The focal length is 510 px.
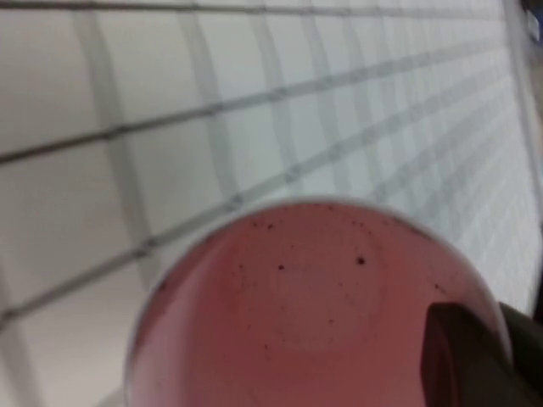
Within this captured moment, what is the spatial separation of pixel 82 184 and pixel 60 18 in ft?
0.23

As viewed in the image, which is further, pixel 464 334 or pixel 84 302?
pixel 84 302

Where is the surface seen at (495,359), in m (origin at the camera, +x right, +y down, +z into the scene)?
(0.037, 0.024, 0.085)

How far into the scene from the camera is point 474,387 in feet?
0.25

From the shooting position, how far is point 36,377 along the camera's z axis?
190mm

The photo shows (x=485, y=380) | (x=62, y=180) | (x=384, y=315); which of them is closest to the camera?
(x=485, y=380)

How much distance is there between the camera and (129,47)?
0.24 meters

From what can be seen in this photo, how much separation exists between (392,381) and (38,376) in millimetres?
129

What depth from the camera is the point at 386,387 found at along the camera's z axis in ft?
0.46

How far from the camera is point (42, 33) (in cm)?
20.6

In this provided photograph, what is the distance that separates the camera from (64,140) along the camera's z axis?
0.685ft

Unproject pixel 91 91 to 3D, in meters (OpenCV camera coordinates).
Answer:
(-0.076, -0.053, 0.222)

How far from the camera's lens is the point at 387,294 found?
0.484 feet

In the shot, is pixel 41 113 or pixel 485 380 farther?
pixel 41 113

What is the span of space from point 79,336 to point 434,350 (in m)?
0.15

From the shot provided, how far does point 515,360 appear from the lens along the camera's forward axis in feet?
0.29

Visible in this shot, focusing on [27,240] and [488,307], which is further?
[27,240]

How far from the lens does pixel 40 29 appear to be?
0.672 ft

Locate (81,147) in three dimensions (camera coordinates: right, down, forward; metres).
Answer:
(-0.078, -0.028, 0.215)

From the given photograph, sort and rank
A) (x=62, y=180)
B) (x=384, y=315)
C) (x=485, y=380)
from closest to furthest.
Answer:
(x=485, y=380), (x=384, y=315), (x=62, y=180)

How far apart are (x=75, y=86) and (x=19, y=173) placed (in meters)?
0.05
